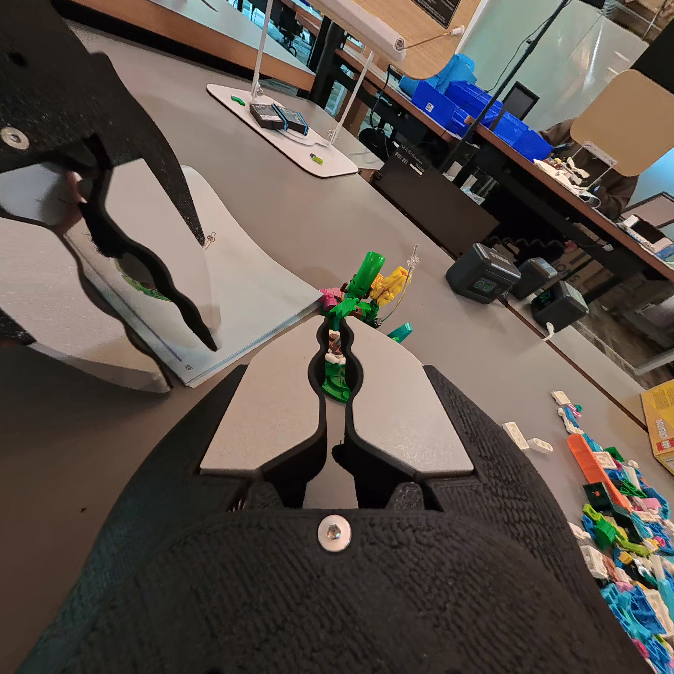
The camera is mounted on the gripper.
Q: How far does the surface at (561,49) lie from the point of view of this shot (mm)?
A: 2555mm
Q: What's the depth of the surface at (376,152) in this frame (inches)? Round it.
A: 81in
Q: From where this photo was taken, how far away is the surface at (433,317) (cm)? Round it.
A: 32cm
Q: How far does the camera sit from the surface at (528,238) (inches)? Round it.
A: 59in
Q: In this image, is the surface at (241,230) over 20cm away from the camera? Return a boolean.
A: True
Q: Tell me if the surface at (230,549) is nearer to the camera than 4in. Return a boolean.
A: True
